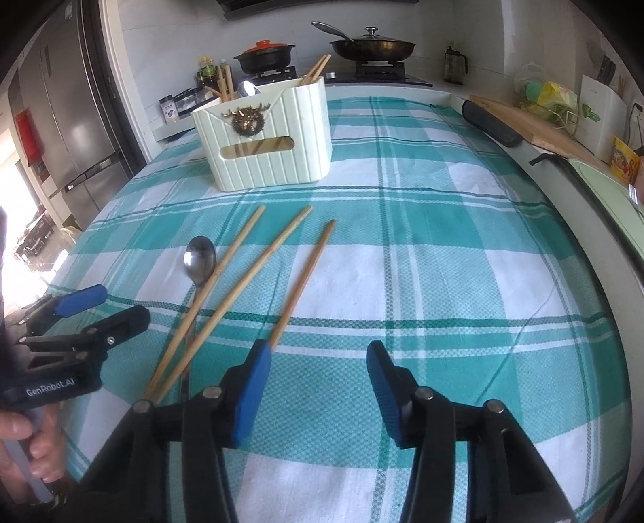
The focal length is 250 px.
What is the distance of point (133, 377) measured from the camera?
0.14 m

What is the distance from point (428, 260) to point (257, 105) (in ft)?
0.76

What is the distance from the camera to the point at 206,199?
313mm

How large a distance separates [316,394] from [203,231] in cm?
21.4

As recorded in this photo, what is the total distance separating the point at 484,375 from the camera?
0.409ft

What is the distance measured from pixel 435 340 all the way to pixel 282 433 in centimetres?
11.5

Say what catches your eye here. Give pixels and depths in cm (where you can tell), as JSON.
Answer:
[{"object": "red-lidded pot", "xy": [265, 58]}, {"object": "lidded pan", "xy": [374, 47]}, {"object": "gas stove", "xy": [378, 70], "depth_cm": 68.1}]

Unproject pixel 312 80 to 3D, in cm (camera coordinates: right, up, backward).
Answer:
(-1.2, 25.6, -28.2)

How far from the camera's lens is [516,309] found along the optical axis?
0.15 m

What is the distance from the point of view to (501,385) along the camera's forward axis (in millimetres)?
116

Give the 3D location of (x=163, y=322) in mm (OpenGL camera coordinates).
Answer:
(-137, -51, -179)

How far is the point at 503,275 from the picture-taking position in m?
0.17

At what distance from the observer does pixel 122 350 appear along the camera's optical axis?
0.528ft

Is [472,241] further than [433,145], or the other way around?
[433,145]

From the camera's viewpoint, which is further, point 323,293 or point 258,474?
point 323,293

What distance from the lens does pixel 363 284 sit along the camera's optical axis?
188 mm

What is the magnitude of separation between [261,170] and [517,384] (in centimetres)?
33.4

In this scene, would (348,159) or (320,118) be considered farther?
(348,159)
